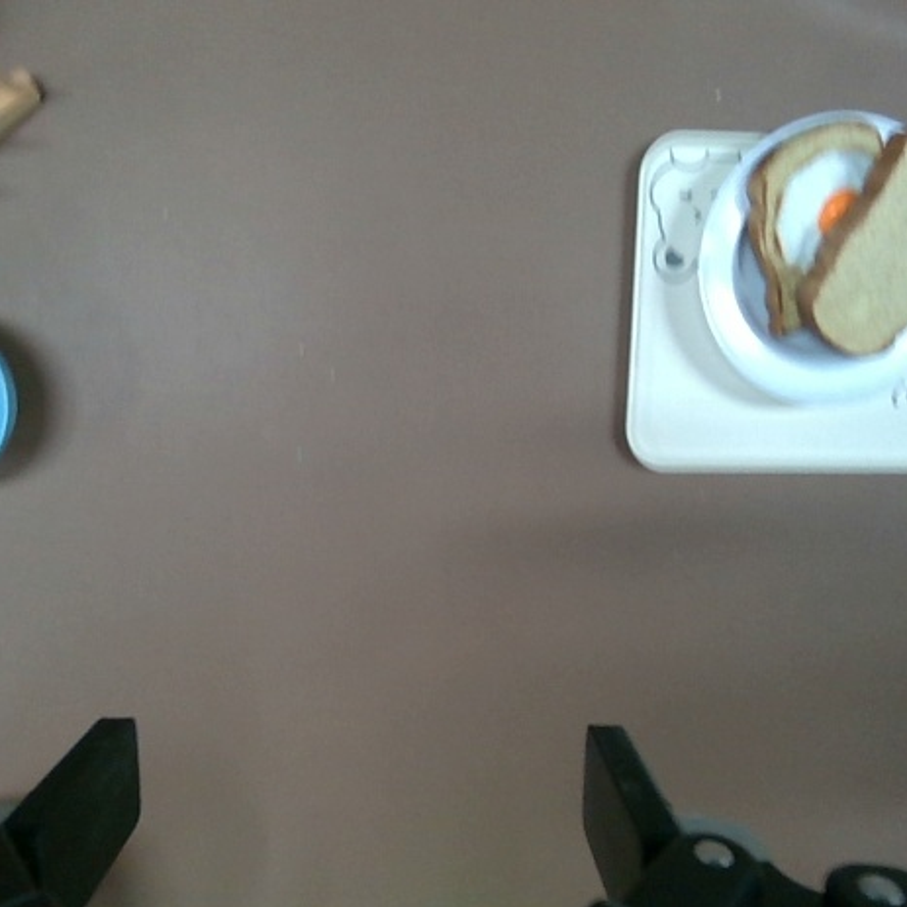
In reality, the egg slice is 46 mm wide.
The distance of the egg slice at x=821, y=190 from the plate at x=794, y=367 is about 142 mm.
The scene depth at the egg slice is 564 mm.
